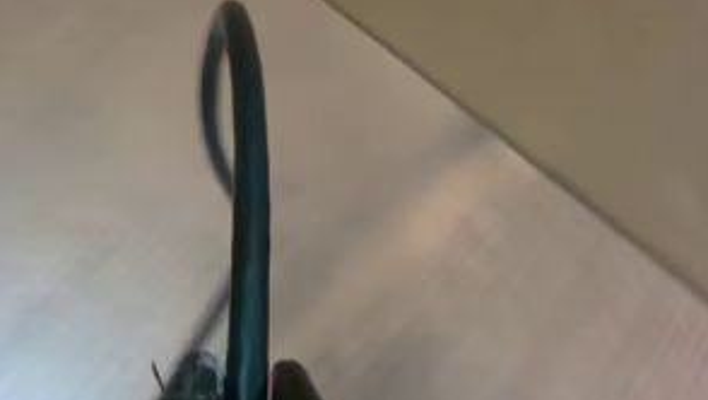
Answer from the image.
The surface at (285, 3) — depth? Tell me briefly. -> Roughly 496 mm from the viewpoint.
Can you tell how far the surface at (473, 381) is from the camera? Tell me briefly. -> I'd say 462 mm.
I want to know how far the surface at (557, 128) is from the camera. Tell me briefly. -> Its depth is about 473 mm.
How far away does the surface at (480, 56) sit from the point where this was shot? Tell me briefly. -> I'd estimate 462 mm.
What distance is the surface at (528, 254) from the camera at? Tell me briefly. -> About 490 mm.
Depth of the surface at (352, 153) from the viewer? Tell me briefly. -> Roughly 481 mm.
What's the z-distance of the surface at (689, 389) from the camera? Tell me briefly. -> It's roughly 491 mm from the lens.
